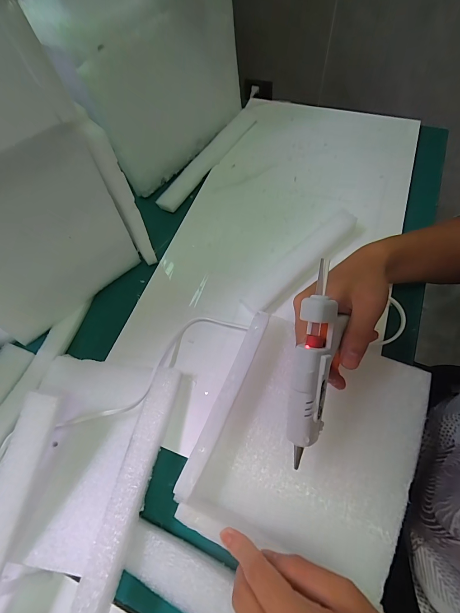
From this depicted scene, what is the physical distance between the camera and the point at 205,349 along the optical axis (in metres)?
0.358

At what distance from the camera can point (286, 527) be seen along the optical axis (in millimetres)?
261

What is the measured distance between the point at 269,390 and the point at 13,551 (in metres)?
0.255

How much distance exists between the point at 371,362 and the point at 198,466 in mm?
190

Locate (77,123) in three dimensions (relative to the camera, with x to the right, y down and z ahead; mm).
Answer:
(-137, -164, 270)

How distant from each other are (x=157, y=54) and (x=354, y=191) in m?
0.334

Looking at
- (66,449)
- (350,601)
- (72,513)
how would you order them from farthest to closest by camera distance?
(66,449)
(72,513)
(350,601)

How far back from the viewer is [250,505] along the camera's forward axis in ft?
0.887

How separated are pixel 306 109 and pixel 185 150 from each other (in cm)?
24.7

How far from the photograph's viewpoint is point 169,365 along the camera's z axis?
13.65 inches

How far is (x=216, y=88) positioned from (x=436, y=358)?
113.9 cm

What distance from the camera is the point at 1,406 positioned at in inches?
12.85

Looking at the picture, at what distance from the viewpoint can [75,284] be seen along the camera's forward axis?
38.8cm

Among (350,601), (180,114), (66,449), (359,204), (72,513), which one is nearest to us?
(350,601)

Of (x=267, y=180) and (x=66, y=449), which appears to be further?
(x=267, y=180)

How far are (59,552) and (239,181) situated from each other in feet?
1.624

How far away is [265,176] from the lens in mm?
488

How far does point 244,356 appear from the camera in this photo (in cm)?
29.1

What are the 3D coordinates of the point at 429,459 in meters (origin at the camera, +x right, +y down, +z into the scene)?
(0.231, 0.177, 0.348)

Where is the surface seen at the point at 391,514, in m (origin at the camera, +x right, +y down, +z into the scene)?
(0.136, 0.176, 0.255)

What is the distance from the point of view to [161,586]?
0.813ft

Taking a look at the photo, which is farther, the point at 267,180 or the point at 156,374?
the point at 267,180
